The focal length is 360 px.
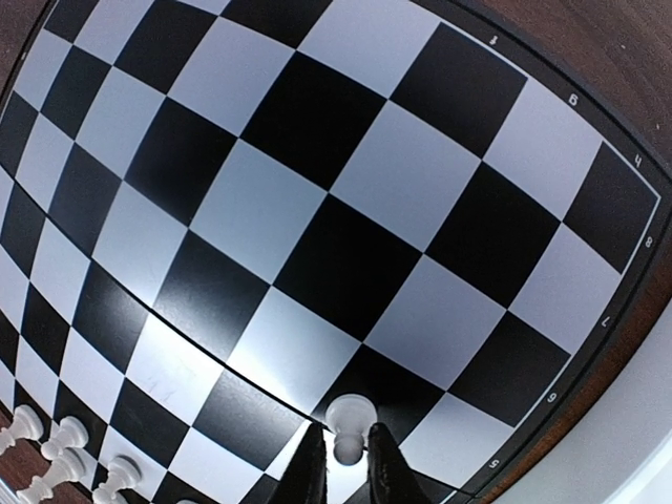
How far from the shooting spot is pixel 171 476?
4.55 inches

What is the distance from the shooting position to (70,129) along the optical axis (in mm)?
104

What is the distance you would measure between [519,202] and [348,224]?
0.050 m

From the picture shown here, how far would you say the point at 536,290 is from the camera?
0.316ft

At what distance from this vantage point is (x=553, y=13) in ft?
0.326

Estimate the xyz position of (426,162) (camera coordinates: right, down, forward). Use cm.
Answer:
(2.4, -2.4, 9.5)

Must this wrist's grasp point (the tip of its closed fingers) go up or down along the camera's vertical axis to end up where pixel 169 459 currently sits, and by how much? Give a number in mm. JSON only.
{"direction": "down", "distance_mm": 30}

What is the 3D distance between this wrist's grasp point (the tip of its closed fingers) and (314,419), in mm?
18

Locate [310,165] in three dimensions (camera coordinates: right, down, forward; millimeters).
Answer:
(-9, -23, 98)

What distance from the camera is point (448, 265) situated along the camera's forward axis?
9.8 cm

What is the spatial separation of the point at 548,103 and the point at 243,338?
0.119 metres

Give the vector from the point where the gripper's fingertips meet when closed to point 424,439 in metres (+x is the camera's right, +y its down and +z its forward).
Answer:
(0.026, 0.009, 0.012)

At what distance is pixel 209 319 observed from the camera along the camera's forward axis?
4.15 inches

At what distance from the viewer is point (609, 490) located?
78 millimetres

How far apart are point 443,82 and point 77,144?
0.129 m

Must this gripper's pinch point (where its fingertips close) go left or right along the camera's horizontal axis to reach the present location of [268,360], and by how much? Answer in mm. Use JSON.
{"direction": "left", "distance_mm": 24}

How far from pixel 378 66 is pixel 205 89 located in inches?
2.10

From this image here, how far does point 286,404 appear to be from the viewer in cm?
10.7

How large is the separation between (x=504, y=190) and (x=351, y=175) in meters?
0.044

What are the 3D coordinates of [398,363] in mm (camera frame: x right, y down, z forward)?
(17, 34, 102)

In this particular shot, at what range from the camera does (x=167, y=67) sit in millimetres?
98
